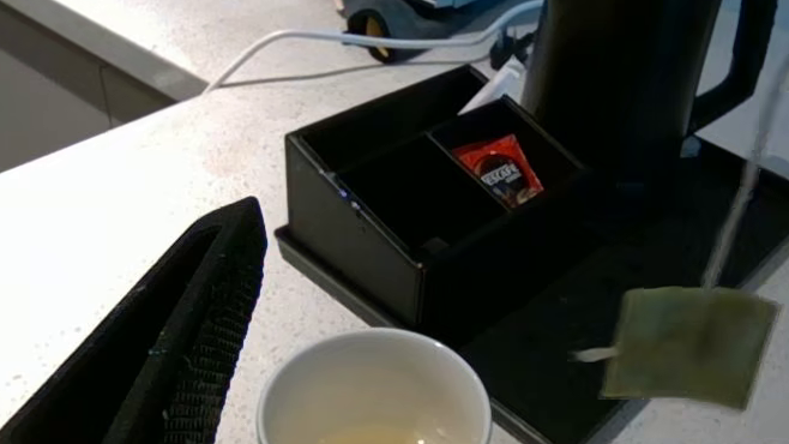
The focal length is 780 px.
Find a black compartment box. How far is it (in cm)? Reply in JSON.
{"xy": [445, 253], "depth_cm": 43.5}
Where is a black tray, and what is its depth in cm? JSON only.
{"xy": [552, 407], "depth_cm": 43.8}
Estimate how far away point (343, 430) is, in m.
0.35
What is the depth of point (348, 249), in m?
0.46
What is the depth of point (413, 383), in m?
0.35
